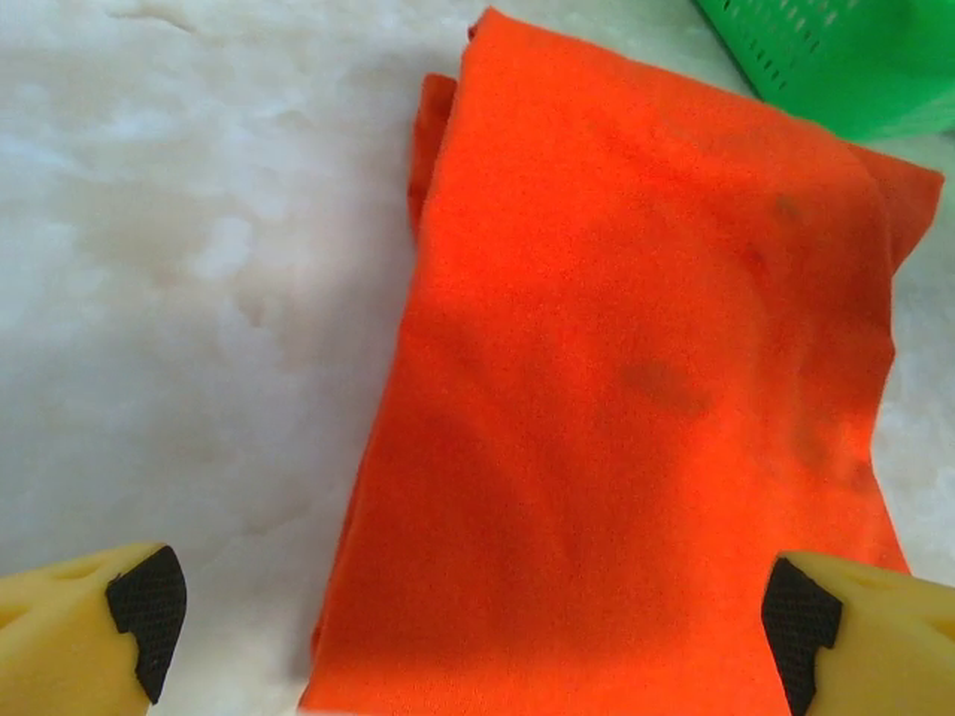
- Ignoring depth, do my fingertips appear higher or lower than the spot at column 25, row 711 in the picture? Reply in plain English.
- In the picture, the fingertips appear higher than the spot at column 25, row 711.
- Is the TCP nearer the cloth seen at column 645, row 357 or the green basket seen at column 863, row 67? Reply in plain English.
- the cloth
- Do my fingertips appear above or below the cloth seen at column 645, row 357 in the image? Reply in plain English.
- The fingertips appear below the cloth seen at column 645, row 357 in the image.
